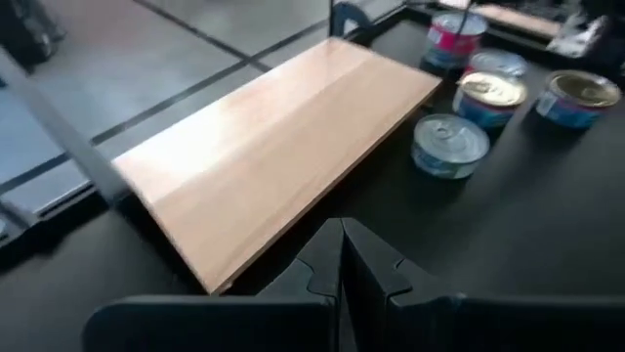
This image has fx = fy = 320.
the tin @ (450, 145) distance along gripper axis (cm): 27.7
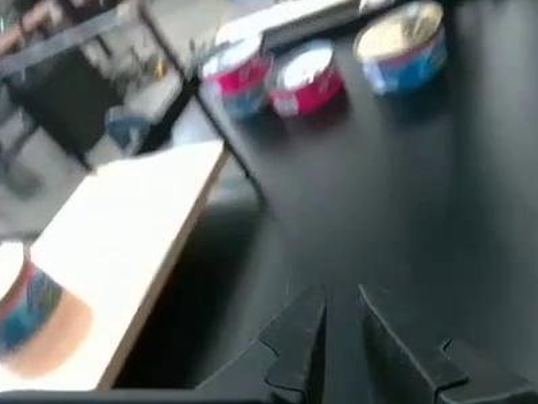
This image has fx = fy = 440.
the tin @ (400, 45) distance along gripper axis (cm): 35.5
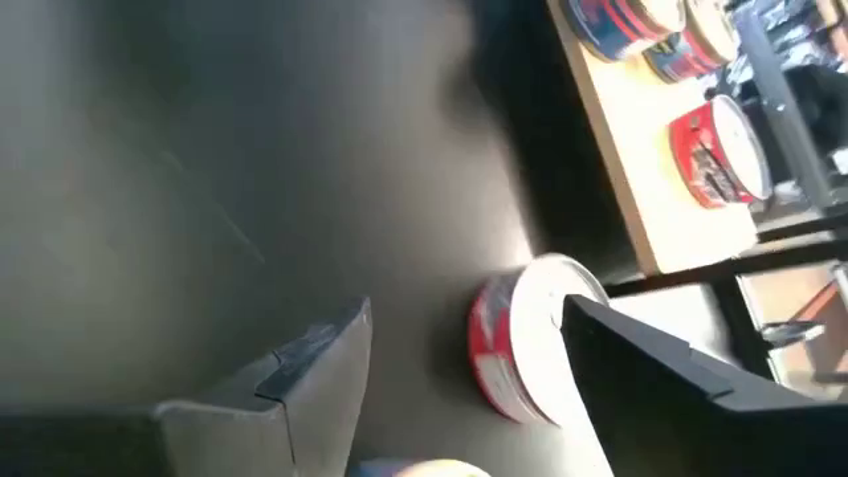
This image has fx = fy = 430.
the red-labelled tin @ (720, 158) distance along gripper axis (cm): 20.7
